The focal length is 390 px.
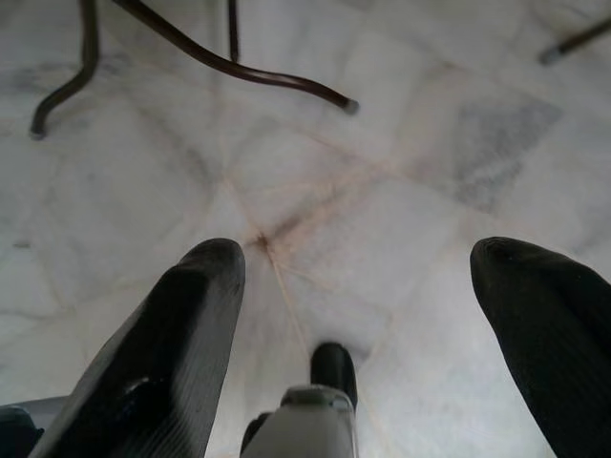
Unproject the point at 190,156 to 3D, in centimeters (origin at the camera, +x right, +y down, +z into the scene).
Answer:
(-23.1, -14.1, 76.7)

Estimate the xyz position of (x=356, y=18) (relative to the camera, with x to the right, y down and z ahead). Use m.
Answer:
(0.110, -0.458, 0.836)

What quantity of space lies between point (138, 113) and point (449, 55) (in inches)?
26.53

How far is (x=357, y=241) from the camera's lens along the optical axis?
67.9 cm

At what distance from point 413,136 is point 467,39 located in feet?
0.954

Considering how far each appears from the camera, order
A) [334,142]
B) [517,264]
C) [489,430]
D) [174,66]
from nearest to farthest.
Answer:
1. [517,264]
2. [489,430]
3. [334,142]
4. [174,66]

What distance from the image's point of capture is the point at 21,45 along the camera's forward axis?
34.14 inches

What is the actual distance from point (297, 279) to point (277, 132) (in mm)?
286

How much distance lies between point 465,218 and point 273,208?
1.117ft

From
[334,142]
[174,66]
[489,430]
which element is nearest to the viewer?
[489,430]

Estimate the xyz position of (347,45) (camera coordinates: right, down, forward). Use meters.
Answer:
(0.089, -0.389, 0.815)

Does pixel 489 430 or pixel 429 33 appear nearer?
pixel 489 430

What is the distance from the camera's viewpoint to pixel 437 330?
2.095 ft

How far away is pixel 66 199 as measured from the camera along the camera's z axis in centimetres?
80.9

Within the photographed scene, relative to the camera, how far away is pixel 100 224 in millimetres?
775

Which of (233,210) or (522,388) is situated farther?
(233,210)

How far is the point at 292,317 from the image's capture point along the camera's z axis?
2.159 feet

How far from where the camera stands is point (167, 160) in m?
0.780

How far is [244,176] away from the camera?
726 mm

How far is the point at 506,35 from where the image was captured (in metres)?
0.821

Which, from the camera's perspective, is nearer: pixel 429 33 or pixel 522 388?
pixel 522 388

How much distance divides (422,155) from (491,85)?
228 millimetres

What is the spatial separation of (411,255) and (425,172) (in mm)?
156
